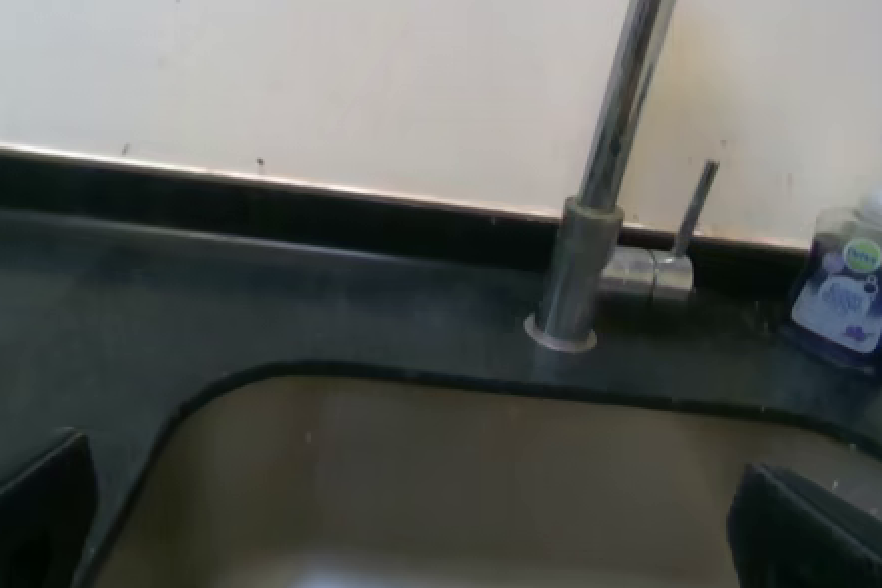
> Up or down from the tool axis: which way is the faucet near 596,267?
down
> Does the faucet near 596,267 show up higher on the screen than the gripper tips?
yes
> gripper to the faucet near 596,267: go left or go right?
right
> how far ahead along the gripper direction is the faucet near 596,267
around 28.7 cm
